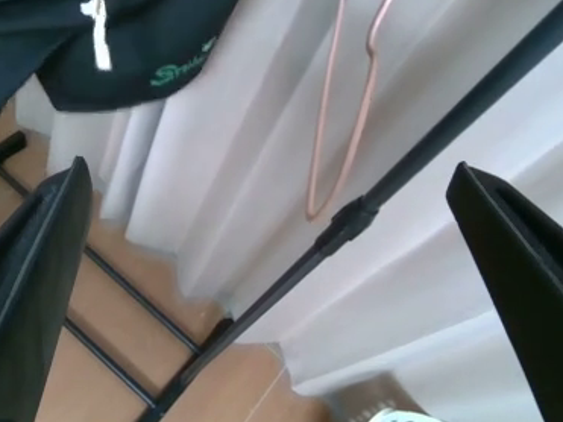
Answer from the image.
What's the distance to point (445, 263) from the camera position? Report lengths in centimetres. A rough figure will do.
About 79 centimetres
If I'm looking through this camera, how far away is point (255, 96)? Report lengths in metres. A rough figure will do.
About 0.81 metres
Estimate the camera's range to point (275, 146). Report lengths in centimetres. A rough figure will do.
About 77 centimetres
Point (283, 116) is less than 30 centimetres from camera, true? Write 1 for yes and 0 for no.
0
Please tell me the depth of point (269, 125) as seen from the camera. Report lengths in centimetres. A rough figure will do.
About 75 centimetres
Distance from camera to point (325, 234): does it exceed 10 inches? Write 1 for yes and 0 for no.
1
